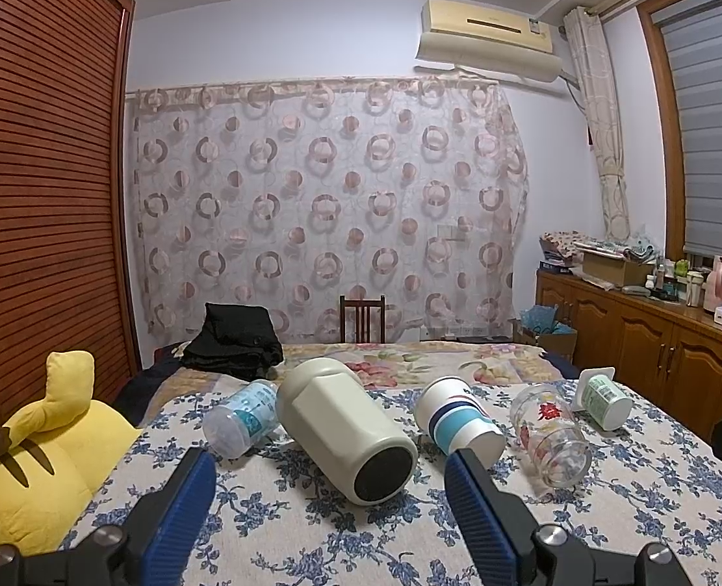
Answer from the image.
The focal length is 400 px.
> what is distance of the point at (661, 384) to the camera
Approx. 1.21 m.
> what is distance of the point at (420, 297) to the camera
Approx. 2.22 m.
> what is distance of the point at (605, 108) to the camera
Approx. 1.77 m.
